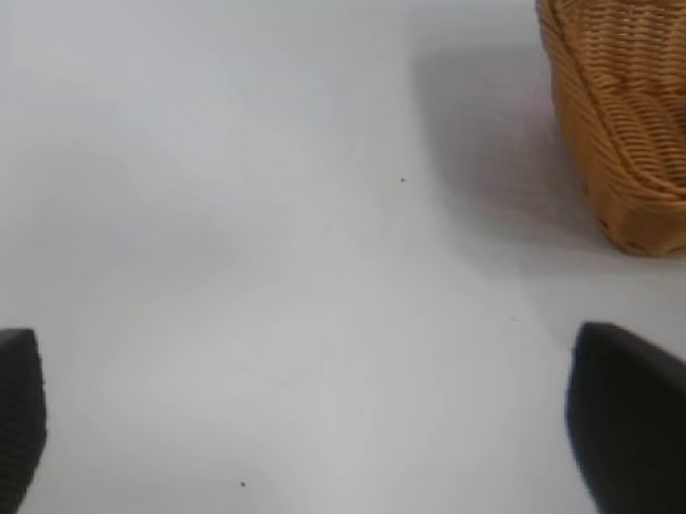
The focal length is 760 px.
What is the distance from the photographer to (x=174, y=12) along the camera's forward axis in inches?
22.88

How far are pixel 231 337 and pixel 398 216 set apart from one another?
130 mm

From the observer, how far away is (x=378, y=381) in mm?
395

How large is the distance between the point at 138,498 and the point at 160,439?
2.9 cm

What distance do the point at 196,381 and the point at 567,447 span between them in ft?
0.613

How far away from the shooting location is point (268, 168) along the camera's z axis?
1.594ft

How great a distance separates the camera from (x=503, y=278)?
0.439 m

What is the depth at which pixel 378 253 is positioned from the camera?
446mm

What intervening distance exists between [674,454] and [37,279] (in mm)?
390

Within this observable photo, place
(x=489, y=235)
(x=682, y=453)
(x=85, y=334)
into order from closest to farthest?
(x=682, y=453)
(x=85, y=334)
(x=489, y=235)

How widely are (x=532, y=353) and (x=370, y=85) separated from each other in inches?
9.10

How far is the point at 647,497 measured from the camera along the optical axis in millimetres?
105

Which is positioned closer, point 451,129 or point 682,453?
point 682,453

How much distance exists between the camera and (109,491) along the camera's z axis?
353 millimetres

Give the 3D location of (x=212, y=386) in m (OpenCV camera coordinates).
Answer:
(-0.067, 0.066, 0.388)

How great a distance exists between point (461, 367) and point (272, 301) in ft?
0.355

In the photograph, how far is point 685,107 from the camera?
51.6 centimetres

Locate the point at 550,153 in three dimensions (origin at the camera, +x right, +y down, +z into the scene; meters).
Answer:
(0.137, -0.069, 0.505)

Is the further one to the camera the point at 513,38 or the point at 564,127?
the point at 513,38

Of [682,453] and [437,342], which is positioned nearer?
[682,453]

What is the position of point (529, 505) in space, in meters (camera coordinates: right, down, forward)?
(0.086, 0.115, 0.362)

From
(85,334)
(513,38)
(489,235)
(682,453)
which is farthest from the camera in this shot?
(513,38)

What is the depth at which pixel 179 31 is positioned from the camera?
56.8 cm
